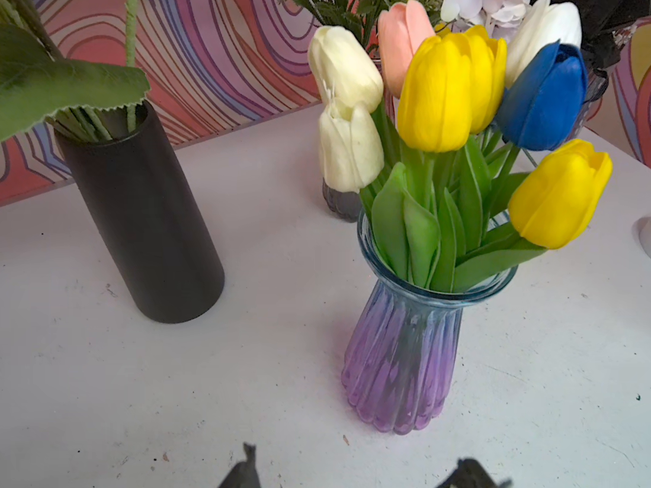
Taking x to grow rightward, would the offset dx = x_object - x_centre for the black vase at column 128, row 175 be negative or positive?
a) positive
b) negative
b
If the black vase were nudged toward the picture's centre line, which way would it travel, right or left?
a) left
b) right
b
